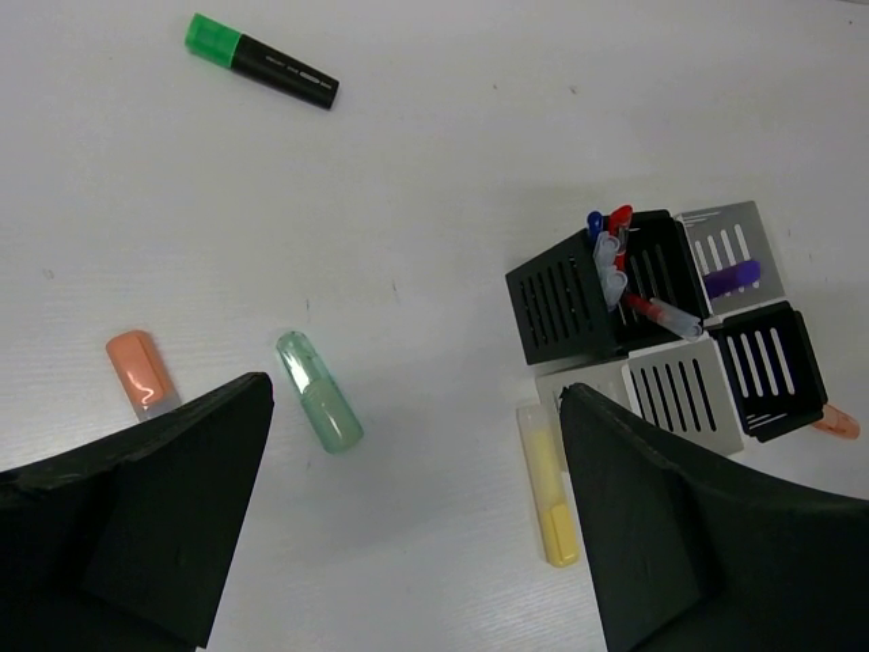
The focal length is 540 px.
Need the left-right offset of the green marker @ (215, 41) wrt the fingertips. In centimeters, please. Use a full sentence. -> The horizontal offset in the image from the tool tip to the green marker @ (215, 41) is 14.7 centimeters left.
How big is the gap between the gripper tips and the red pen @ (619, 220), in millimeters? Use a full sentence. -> The red pen @ (619, 220) sits 226 millimeters from the gripper's fingertips.
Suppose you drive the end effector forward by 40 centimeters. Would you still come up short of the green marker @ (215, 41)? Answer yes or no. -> No
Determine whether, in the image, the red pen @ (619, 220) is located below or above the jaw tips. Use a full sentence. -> In the image, the red pen @ (619, 220) is above the jaw tips.
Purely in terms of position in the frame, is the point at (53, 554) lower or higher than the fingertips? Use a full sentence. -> In the frame, the point at (53, 554) appears lower than the fingertips.
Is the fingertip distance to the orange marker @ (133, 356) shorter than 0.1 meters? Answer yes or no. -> No
